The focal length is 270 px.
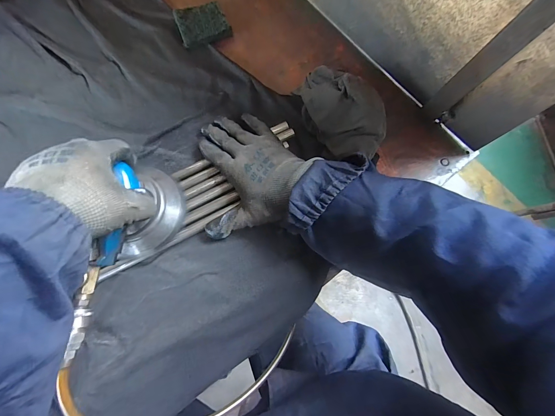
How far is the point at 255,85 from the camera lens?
39.4cm

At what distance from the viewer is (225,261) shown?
0.338 m

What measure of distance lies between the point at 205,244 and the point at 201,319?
9.0 cm

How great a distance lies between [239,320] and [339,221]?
0.166 m

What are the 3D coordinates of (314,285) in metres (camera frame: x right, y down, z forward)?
(0.046, 0.098, 0.337)

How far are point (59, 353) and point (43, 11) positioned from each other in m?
0.543

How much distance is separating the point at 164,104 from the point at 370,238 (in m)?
0.343

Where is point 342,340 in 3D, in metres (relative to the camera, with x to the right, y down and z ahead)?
(0.109, 0.223, 0.455)

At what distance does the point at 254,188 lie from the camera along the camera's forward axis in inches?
12.36

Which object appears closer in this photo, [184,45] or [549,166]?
[184,45]

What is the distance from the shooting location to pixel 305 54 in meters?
0.419

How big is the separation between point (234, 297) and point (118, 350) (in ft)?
0.483

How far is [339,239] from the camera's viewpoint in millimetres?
292

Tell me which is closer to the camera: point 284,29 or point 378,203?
point 378,203

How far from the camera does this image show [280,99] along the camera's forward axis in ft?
1.291

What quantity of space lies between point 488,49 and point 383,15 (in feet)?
0.477

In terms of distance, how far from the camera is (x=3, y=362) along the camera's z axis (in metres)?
0.149

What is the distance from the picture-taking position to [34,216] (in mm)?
166

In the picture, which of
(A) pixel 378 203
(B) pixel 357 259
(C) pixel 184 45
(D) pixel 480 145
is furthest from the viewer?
(C) pixel 184 45

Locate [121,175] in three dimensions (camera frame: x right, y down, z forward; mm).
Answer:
(-154, -32, 256)

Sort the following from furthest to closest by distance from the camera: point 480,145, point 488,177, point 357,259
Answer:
1. point 488,177
2. point 480,145
3. point 357,259

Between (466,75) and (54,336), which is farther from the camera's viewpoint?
(466,75)

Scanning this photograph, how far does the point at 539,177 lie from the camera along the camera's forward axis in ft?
3.913
